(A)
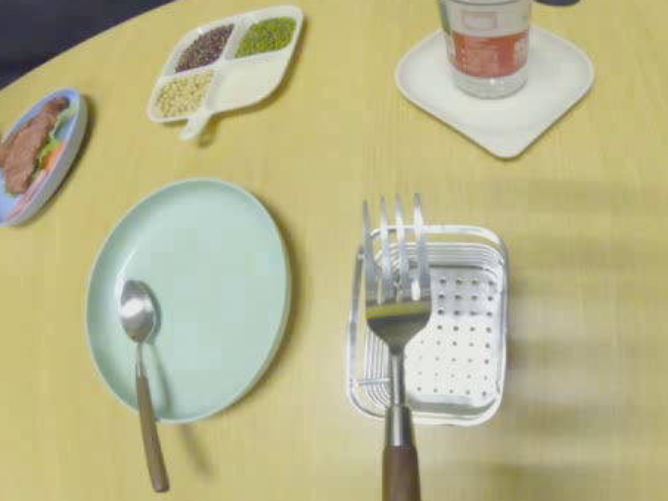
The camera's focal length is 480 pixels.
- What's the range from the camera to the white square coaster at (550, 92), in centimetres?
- 33.8 cm
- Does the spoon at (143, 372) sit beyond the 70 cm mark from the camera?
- no
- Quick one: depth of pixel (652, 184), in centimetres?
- 29.3 cm
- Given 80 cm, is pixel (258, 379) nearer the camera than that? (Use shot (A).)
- yes
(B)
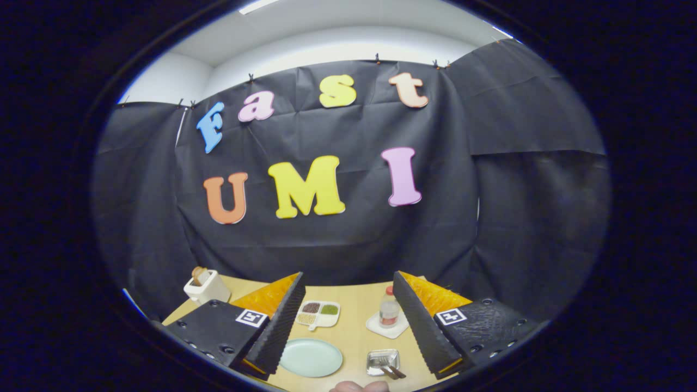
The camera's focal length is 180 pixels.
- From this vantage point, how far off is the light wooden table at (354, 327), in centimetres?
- 42.3 cm
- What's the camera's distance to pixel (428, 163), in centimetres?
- 81.5 cm
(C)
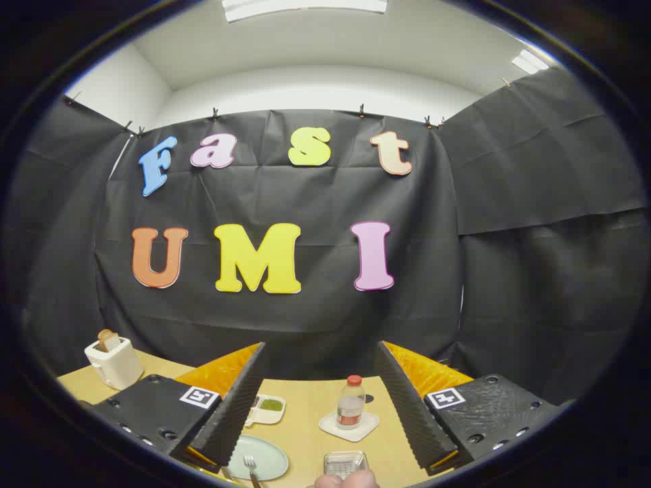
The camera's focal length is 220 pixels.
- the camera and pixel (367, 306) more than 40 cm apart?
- yes
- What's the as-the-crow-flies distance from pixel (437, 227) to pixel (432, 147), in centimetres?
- 55.9 cm
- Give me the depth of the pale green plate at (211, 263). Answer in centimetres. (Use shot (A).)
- 37.5 cm
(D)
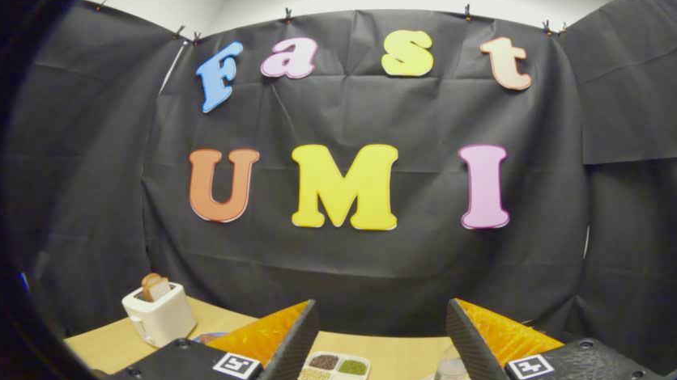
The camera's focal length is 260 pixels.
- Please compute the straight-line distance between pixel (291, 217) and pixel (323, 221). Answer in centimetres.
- 10.9 cm
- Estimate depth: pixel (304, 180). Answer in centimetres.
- 86.6 cm
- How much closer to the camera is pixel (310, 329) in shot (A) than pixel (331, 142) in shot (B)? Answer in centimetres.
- 47.6 cm
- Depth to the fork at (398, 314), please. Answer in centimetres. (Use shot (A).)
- 16.6 cm
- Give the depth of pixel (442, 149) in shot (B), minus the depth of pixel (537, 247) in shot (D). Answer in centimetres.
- 13.8 cm
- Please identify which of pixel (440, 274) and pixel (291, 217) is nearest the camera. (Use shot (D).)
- pixel (440, 274)
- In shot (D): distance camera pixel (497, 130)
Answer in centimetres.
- 76.6 cm
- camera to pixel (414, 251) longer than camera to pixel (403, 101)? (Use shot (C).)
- no
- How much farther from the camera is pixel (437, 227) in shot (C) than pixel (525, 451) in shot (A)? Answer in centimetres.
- 63.5 cm
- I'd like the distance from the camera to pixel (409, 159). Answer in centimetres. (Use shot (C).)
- 102.3 cm
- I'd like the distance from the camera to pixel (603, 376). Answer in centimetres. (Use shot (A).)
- 26.2 cm
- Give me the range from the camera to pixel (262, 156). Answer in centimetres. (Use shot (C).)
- 90.9 cm
